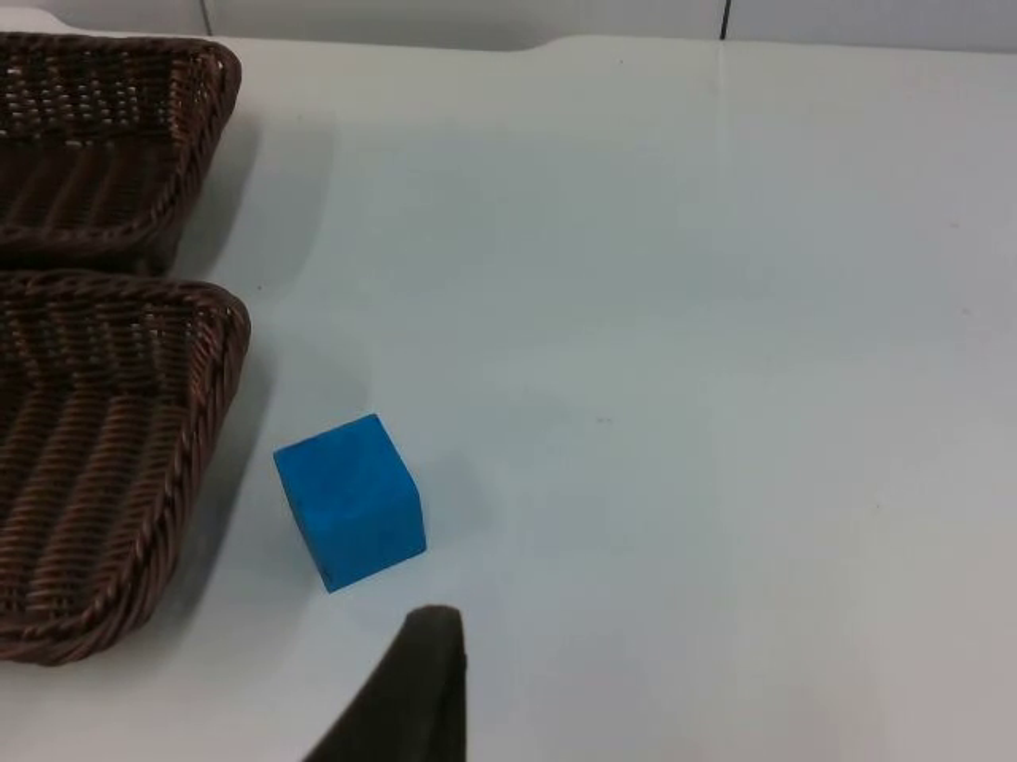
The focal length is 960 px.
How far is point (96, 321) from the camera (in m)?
0.474
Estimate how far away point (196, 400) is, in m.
0.426
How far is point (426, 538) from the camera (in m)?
0.452
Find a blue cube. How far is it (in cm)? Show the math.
Position in the image: (351, 500)
Edge pixels: (325, 432), (385, 569)
Size in pixels = sqrt((385 - 325)^2 + (569 - 432)^2) = 150 px
Physical size ≈ 6.8 cm
Distance from the camera = focal length * physical size / size in pixels = 960 * 6.8 / 150 = 43.5 cm
